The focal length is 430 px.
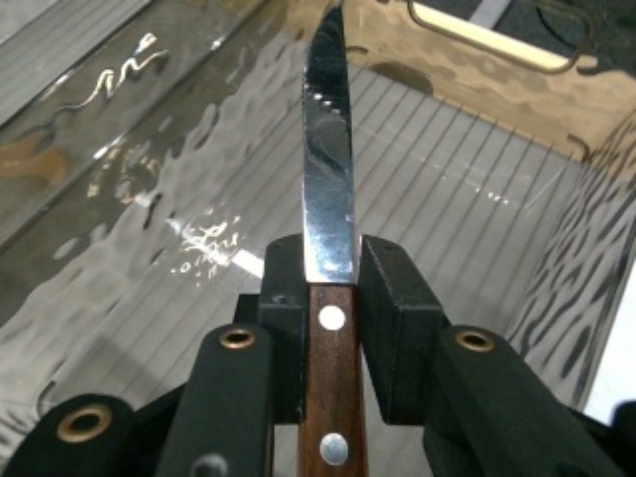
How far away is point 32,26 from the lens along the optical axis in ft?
0.886

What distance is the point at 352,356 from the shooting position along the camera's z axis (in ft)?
0.273

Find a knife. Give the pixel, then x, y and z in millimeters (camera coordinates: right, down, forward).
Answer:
(328, 199), at (2, -9, 98)

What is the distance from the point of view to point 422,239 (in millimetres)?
209

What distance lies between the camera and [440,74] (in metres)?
0.246

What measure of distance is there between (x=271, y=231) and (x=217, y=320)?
0.050 metres

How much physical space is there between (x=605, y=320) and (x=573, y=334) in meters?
0.014

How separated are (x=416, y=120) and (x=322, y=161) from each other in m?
0.153

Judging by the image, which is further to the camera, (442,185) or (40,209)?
(442,185)

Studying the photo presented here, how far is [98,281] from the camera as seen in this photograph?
0.167m

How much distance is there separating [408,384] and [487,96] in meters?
0.211

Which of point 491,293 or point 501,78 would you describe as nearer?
point 491,293

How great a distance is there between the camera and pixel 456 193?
0.221 m

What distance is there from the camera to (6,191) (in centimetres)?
15.0

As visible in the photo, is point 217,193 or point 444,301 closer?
point 444,301

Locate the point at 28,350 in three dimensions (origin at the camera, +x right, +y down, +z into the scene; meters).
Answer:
(-0.105, 0.041, 0.149)

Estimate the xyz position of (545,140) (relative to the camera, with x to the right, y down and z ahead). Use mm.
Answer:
(120, -52, 236)

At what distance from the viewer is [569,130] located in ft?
0.758
